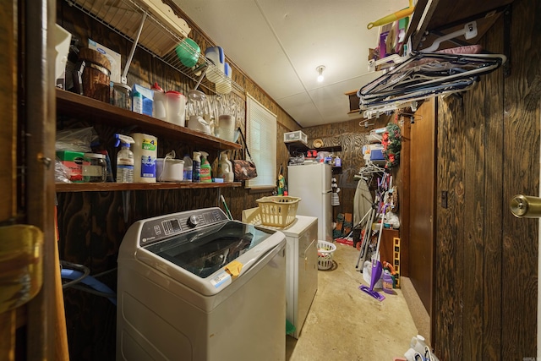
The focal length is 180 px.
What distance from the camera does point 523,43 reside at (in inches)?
26.2

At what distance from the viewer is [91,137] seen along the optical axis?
0.86 metres

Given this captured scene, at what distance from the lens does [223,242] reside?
106 centimetres

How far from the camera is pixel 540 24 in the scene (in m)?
0.60

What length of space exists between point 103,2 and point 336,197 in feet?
12.5

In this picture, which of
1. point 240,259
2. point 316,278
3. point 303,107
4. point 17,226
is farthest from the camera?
point 303,107

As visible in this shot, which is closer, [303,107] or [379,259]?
[379,259]

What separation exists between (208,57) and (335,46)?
46.8 inches

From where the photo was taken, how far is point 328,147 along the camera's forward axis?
13.0ft

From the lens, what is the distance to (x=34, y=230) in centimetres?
23

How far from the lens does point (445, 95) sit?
1.07m

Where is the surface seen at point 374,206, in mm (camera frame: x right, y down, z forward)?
(1518, 384, 2566)

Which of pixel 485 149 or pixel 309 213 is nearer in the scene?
pixel 485 149

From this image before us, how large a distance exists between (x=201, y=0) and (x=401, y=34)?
1336mm

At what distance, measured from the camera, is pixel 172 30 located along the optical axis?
1033mm

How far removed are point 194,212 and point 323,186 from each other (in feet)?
8.00

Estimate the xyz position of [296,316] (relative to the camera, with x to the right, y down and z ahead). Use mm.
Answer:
(211, 1116, 1437)

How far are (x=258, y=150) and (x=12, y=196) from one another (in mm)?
2197

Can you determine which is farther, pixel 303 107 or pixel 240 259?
pixel 303 107

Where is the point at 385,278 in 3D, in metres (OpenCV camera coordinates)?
(1.32, 1.13, 2.02)

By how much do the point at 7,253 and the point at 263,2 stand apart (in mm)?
1767

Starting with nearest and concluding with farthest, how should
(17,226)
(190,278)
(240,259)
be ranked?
(17,226), (190,278), (240,259)

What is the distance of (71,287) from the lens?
80 cm
